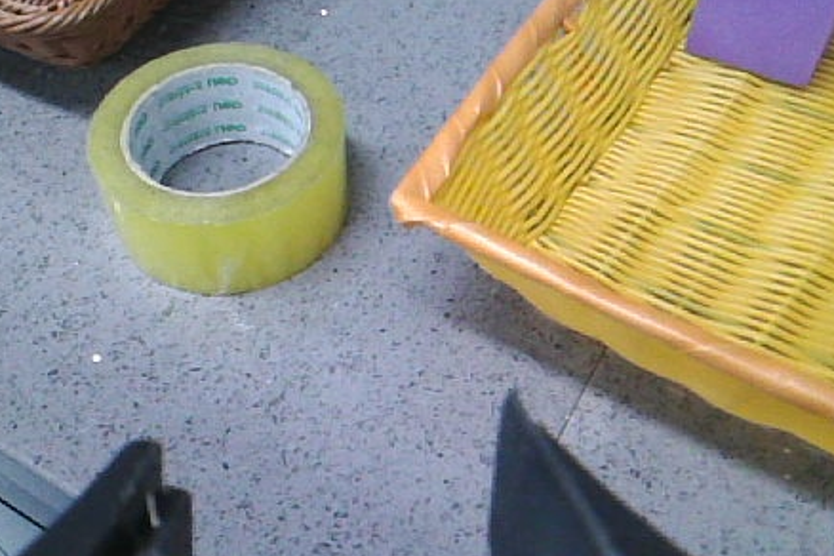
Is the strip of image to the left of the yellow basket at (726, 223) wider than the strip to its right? yes
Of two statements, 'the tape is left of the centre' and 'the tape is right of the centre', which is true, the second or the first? the first
